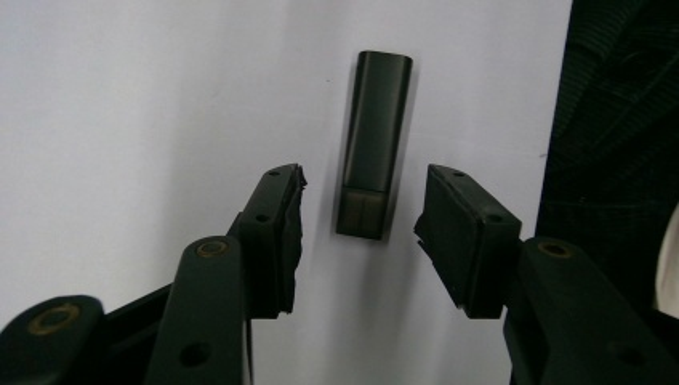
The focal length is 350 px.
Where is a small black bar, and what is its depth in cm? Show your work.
Pixel: (372, 145)
Edge pixels: (360, 235), (386, 53)
Span in the image = √((386 - 360)² + (235 - 53)²) = 184 px
True span ≈ 6.1 cm
Depth = focal length · true span / span in the image = 350 · 6.1 / 184 = 11.6 cm
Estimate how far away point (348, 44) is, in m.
0.124
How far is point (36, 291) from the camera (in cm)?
12.9
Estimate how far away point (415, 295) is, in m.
0.124
